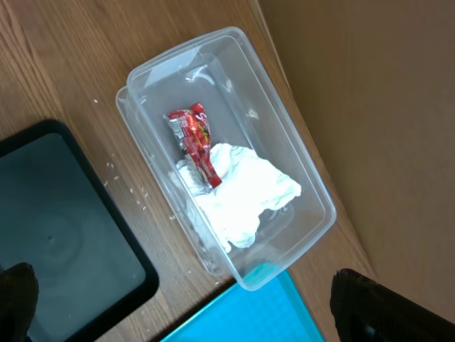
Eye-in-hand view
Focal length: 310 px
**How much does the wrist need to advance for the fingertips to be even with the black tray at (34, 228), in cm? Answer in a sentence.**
The gripper's remaining advance to be level with the black tray at (34, 228) is 25.9 centimeters.

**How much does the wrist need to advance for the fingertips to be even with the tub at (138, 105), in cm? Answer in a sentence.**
The gripper's remaining advance to be level with the tub at (138, 105) is 29.6 centimeters.

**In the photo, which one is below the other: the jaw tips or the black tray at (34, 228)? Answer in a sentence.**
The jaw tips appear below the black tray at (34, 228) in the photo.

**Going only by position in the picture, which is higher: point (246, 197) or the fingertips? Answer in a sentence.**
In the picture, point (246, 197) appears higher than the fingertips.

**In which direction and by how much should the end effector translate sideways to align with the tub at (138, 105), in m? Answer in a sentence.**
Taken left-right from the claw, the tub at (138, 105) is located 0.057 meters left.

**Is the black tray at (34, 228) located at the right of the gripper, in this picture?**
no

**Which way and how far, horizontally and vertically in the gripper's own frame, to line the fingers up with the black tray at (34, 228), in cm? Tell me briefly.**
Go 20.0 centimeters left and 17.2 centimeters down.

